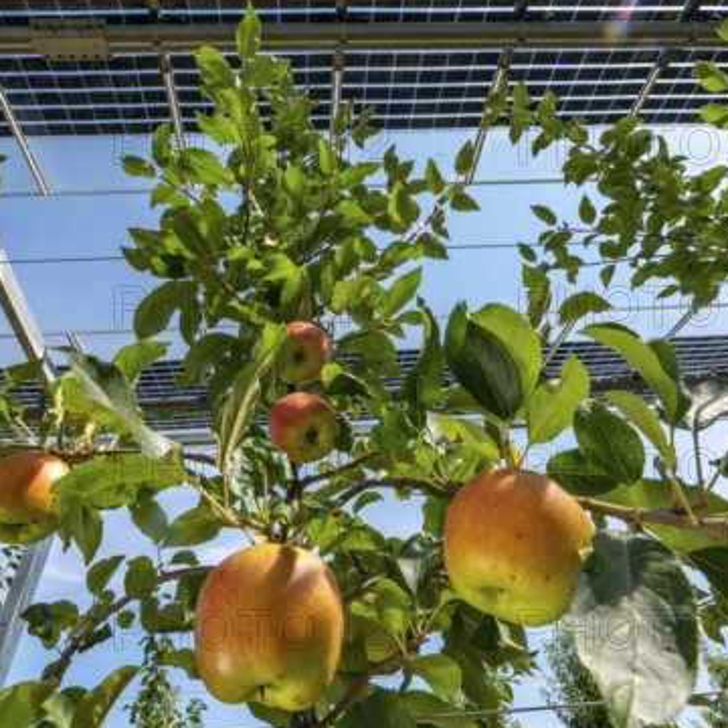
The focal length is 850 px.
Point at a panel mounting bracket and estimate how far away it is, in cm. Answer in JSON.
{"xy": [69, 39], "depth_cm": 233.2}
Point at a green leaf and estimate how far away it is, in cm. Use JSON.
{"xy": [635, 629], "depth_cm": 35.4}
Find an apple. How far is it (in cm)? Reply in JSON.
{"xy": [269, 627], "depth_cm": 47.8}
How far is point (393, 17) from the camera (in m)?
2.451
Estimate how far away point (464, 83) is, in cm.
266.9
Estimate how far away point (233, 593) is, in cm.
48.6
